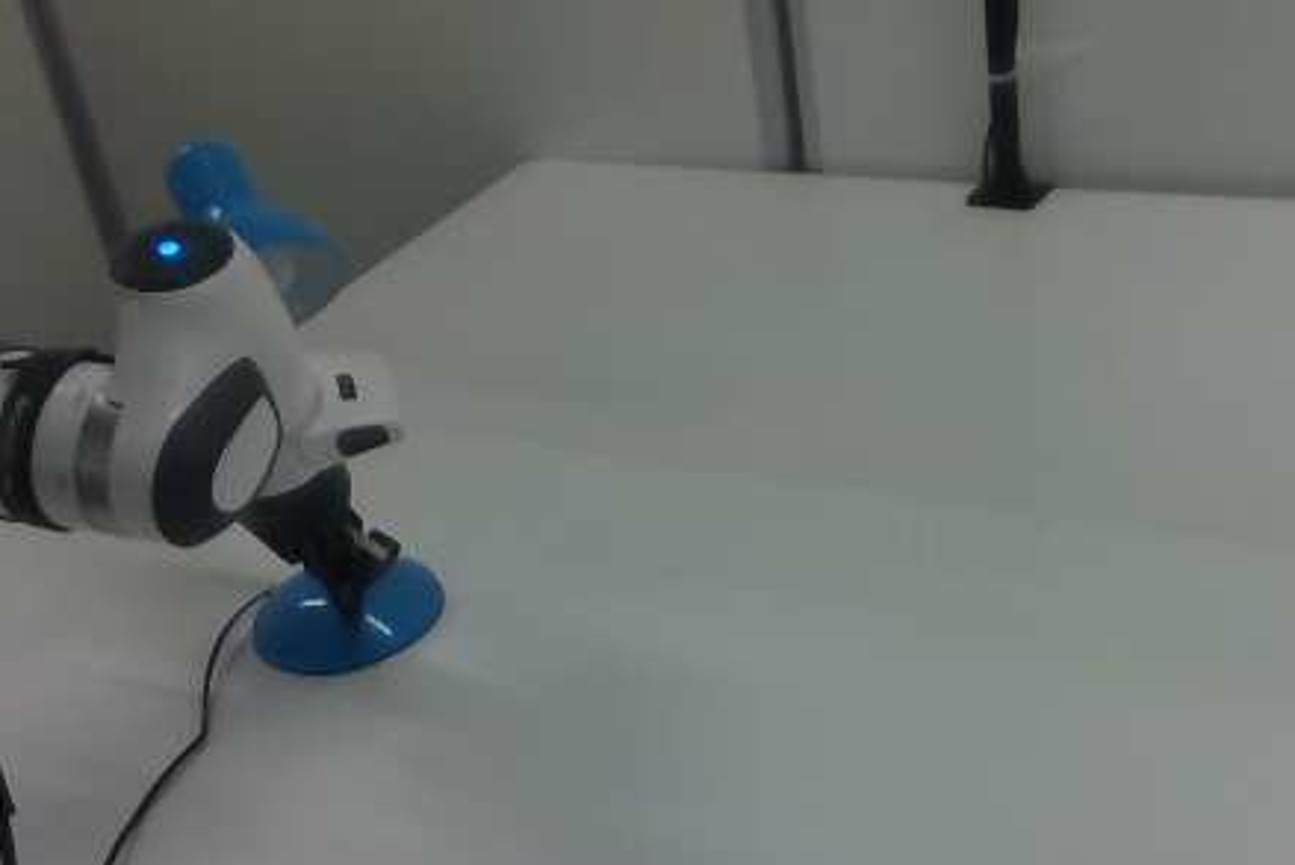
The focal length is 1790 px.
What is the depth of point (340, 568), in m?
1.243
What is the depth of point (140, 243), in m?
1.008
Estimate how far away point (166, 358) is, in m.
0.983
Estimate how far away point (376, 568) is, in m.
1.200
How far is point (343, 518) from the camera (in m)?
1.185
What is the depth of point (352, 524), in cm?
119.9
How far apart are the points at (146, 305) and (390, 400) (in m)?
0.184
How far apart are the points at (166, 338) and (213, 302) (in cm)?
3.2
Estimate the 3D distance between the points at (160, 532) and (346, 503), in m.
0.204
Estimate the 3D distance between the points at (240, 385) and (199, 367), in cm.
2.6
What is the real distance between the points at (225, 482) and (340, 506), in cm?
17.8
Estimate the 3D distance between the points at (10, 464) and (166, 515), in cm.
9.3
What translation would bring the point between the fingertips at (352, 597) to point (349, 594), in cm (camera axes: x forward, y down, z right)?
-2.3, -0.2, 0.3
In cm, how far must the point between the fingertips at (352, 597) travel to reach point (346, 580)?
4.6
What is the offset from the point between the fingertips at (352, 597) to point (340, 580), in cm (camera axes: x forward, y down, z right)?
-5.1, -1.3, 0.3
